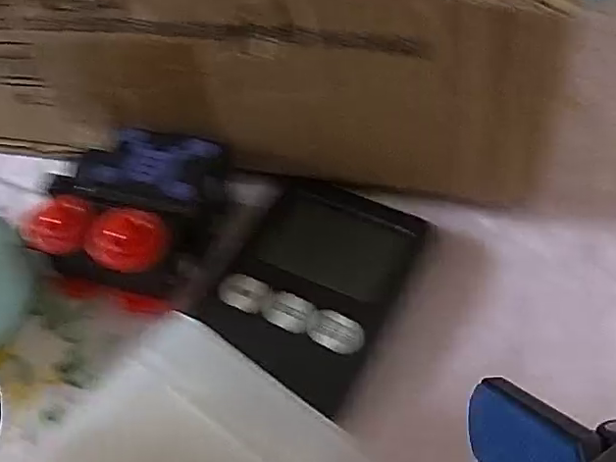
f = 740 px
Prompt: What would you say the width of the black digital timer at (308, 295) is? No need to be exact. Write numbers in words.
Response: five centimetres

Prompt: What's the distance from my viewpoint to the black digital timer at (308, 295)? No need to be exact. Write numbers in words.
Response: twenty centimetres

Prompt: What's the distance to the cardboard box at (346, 77) from the camera position? No need to be exact. Write numbers in words.
Response: nineteen centimetres

